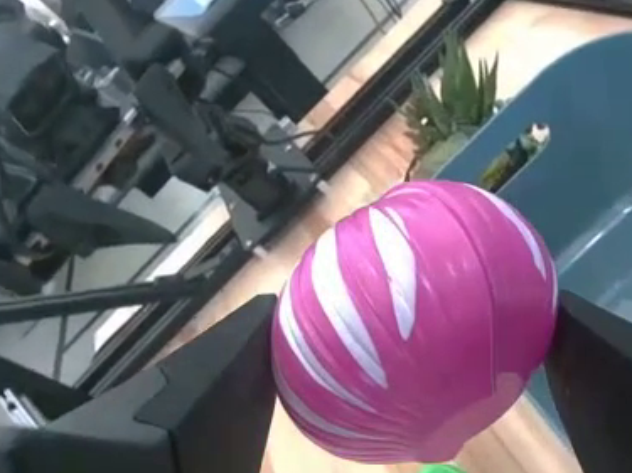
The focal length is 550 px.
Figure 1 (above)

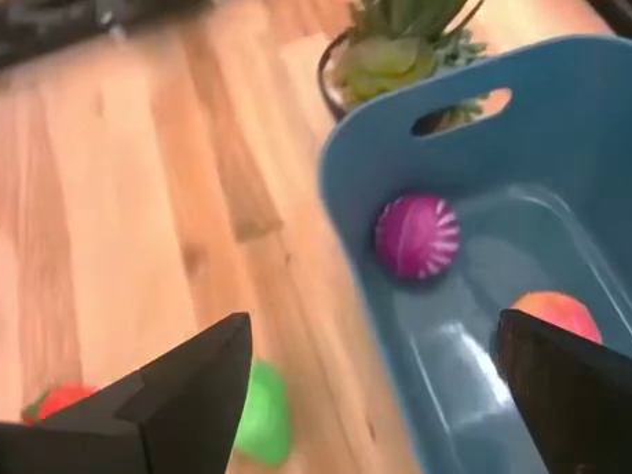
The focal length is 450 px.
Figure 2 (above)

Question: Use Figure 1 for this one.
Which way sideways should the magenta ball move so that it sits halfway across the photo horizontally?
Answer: Left

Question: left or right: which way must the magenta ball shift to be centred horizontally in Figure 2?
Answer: Left

